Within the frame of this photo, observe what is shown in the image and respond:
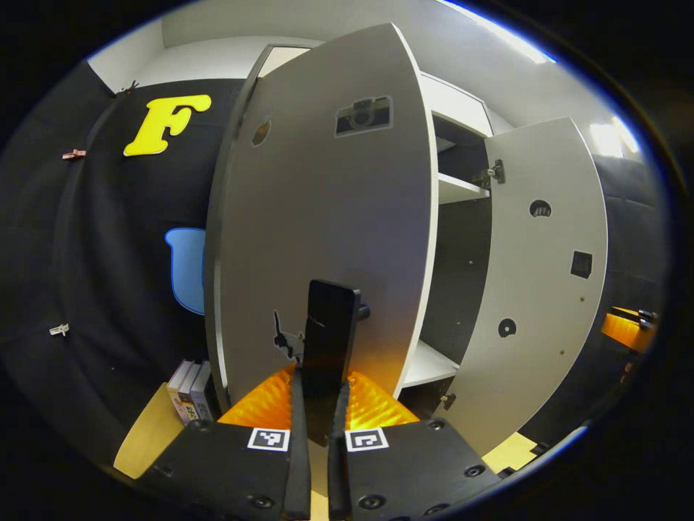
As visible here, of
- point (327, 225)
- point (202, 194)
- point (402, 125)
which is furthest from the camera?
point (202, 194)

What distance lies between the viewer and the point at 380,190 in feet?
0.412

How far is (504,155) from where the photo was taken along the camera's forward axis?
12.27 inches

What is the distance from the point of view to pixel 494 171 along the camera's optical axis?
13.83 inches

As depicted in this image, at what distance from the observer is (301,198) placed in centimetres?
15.8

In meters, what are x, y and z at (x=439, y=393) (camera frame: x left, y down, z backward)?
(-0.238, 0.366, -0.457)

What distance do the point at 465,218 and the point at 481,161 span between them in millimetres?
152

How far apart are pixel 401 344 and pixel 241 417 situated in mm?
89

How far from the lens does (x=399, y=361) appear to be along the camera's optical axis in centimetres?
11.6

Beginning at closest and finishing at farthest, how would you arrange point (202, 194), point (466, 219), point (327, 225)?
1. point (327, 225)
2. point (466, 219)
3. point (202, 194)

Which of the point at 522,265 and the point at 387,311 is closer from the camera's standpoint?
the point at 387,311

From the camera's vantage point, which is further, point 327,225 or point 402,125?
point 327,225

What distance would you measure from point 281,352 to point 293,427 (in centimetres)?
11.1

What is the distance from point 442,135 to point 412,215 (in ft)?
1.631

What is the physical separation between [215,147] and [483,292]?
84.8cm

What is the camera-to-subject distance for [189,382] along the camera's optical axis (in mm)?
400

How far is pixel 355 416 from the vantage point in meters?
0.079

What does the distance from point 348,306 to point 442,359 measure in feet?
1.662

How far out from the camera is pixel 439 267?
55.5 cm

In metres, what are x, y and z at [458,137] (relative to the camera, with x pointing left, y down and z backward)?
(-0.269, -0.322, -0.428)

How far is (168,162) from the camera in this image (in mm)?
510

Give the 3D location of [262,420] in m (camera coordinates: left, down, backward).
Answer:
(0.033, 0.075, -0.070)

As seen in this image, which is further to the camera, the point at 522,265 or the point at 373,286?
the point at 522,265
